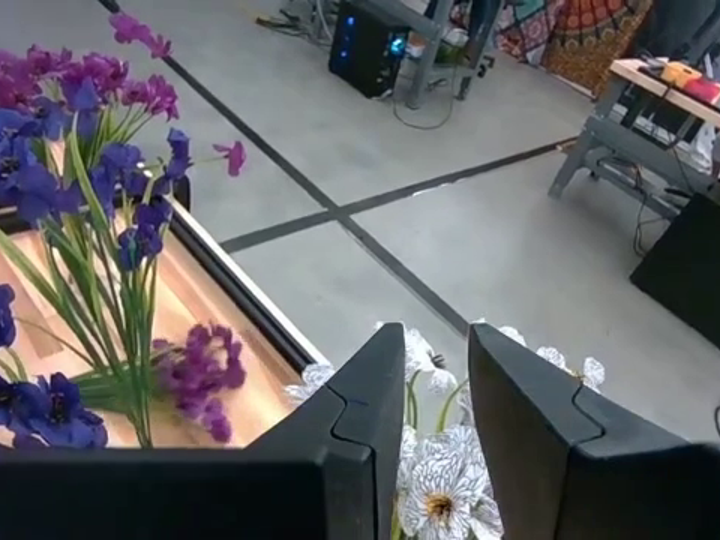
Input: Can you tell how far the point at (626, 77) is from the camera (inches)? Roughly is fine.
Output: Approx. 91 inches.
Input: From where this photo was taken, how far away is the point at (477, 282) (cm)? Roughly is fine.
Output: Approx. 219 centimetres.
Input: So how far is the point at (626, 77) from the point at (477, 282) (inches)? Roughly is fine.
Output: Approx. 51 inches.
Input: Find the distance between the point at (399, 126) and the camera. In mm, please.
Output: Approx. 3146 millimetres.
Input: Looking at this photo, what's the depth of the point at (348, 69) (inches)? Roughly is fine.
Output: Approx. 133 inches.
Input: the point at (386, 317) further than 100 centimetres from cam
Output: Yes.
